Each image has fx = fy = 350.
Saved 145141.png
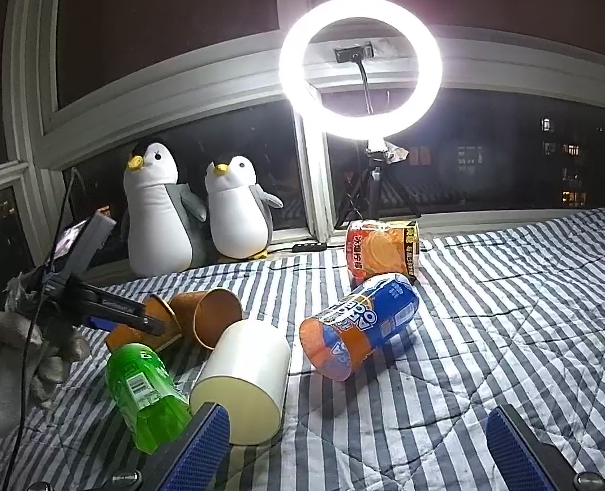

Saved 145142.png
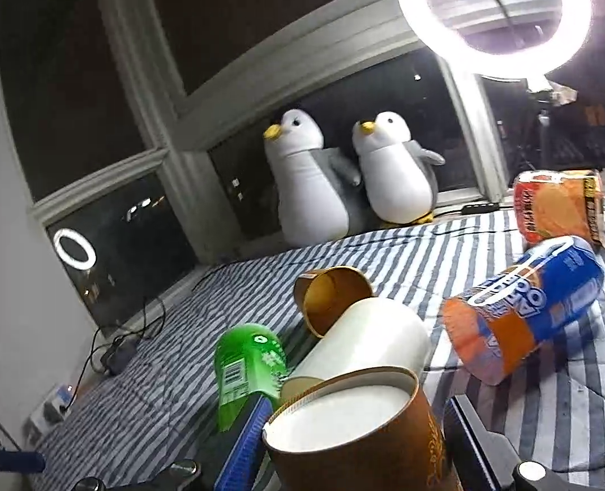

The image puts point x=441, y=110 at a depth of 0.594 m.
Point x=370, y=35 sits 0.546 m from the camera.
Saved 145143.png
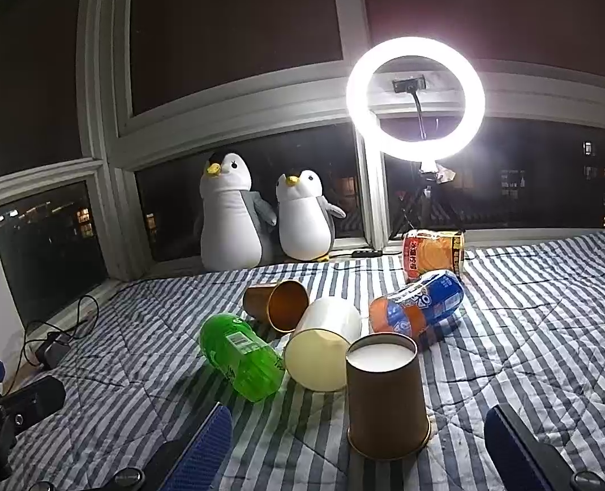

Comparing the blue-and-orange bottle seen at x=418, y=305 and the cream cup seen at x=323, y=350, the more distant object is the blue-and-orange bottle.
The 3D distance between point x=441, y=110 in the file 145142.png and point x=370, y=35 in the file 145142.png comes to 0.197 m.
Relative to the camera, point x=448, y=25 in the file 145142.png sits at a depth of 0.461 m.
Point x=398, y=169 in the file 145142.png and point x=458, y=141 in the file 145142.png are 0.149 m apart.
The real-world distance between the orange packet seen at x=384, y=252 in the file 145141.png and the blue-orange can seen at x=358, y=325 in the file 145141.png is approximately 0.185 m.
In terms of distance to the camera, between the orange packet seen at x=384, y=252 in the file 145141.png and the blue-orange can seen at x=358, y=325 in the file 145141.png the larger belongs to the orange packet.
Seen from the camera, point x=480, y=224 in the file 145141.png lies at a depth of 0.718 m.
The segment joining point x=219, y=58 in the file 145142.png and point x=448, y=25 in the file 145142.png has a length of 0.535 m.
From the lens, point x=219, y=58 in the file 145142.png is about 0.760 m away.
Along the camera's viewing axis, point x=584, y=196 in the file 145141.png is 0.695 m out.
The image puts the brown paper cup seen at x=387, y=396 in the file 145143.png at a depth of 0.225 m.
